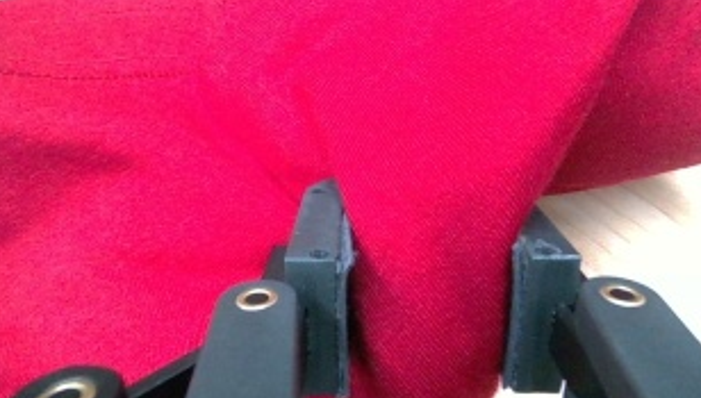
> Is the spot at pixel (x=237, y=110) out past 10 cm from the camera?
Yep
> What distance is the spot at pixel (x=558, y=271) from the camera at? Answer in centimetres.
7.2 cm
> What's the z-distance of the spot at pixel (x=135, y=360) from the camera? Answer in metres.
0.092 m
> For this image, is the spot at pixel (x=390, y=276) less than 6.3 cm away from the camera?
Nope
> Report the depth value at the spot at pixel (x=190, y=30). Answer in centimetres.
14.3 cm
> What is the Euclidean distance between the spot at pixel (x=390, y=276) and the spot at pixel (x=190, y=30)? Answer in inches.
4.0 in
